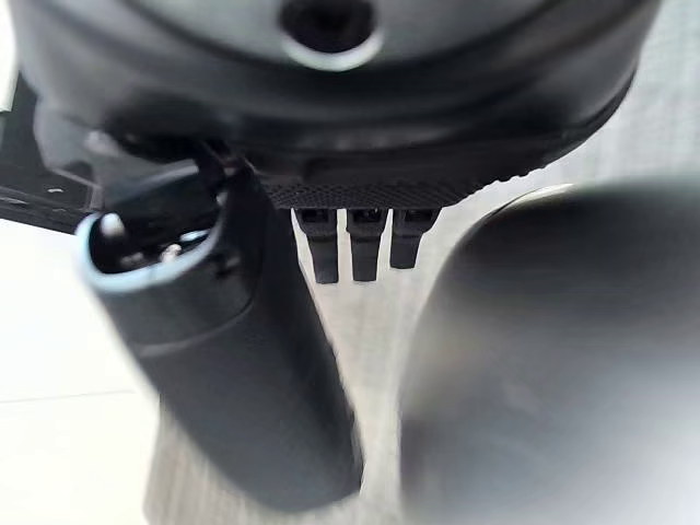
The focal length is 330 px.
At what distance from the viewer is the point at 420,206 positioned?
3.40 inches

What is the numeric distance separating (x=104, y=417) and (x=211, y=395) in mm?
1129

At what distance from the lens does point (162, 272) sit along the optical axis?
0.049 metres

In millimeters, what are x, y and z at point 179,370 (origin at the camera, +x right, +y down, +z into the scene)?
(-28, 16, 54)

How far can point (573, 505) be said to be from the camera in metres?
0.167

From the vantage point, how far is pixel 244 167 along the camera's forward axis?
0.201 feet

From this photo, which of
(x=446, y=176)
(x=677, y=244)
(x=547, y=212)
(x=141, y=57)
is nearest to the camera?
(x=141, y=57)

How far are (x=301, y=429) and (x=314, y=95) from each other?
61mm

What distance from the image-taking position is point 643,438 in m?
0.157

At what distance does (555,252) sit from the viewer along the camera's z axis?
15.6cm

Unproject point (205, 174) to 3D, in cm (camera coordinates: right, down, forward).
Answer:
(-2.3, -1.6, 5.3)

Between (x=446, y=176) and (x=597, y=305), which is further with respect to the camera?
(x=597, y=305)

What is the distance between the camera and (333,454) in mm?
74

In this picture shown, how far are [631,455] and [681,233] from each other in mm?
108

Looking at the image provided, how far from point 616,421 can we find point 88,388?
111.0 cm

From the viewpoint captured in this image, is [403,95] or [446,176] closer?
[403,95]

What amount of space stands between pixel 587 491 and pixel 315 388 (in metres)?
0.182

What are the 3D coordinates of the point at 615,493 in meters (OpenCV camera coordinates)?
(0.130, 0.106, 0.158)

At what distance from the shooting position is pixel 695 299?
118 mm

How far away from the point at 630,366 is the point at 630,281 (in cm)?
6.6

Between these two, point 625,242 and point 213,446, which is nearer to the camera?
point 213,446

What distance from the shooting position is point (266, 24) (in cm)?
4.3

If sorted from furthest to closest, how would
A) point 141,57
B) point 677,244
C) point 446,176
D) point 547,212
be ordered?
1. point 547,212
2. point 677,244
3. point 446,176
4. point 141,57
